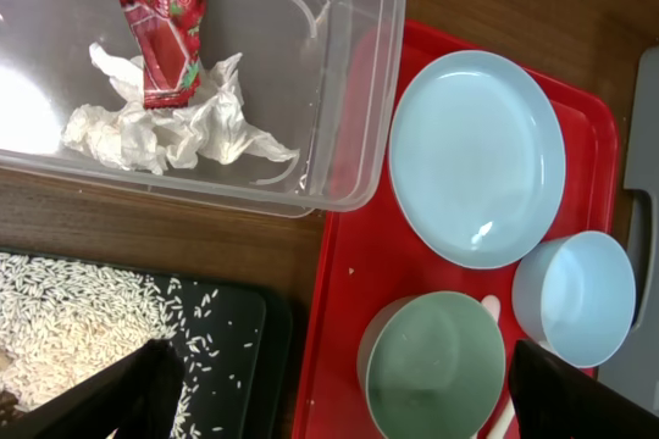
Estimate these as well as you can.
Query: How much distance separates the camera from the red wrapper?
Result: 23.0 cm
Query: My fingers vs the red wrapper: how far apart, left to right?
Result: 10.6 cm to the left
Query: Please identify which of the pale green bowl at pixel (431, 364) and the red tray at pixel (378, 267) is closest to the gripper fingertips.
Result: the red tray
